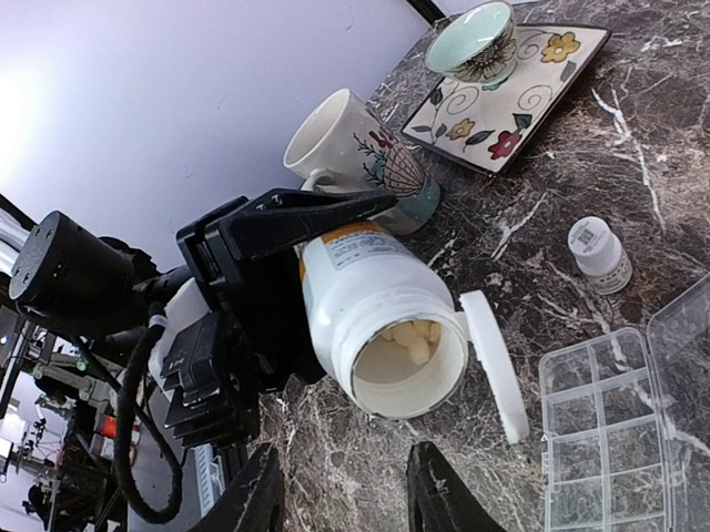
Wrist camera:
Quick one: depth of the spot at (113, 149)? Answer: 0.597m
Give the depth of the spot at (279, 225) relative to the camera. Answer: 0.167m
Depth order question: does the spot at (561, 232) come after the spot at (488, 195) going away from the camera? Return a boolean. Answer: false
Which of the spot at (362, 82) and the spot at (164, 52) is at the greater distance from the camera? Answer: the spot at (362, 82)
